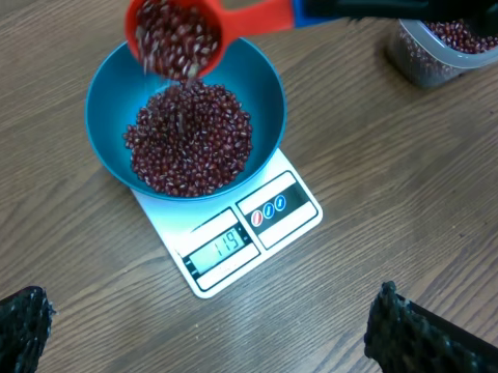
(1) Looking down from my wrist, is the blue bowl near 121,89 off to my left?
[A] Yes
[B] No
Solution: A
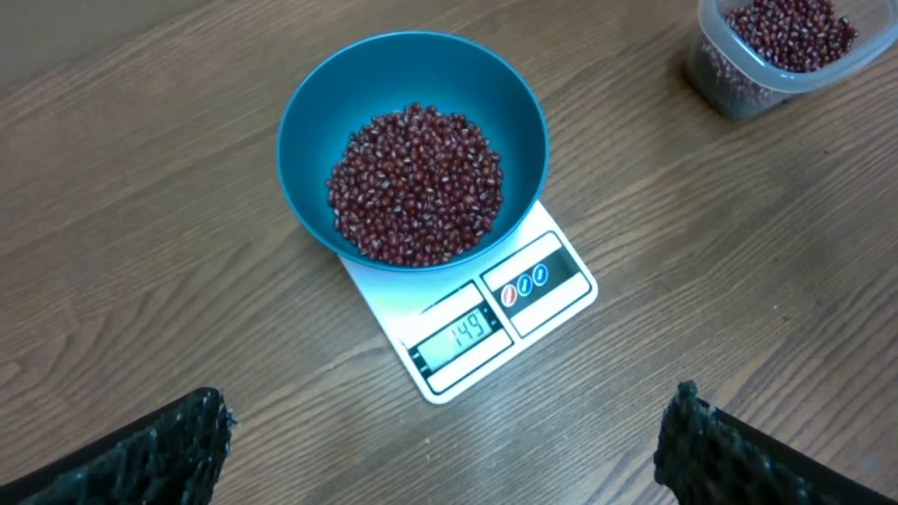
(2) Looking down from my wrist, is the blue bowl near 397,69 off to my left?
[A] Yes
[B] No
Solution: A
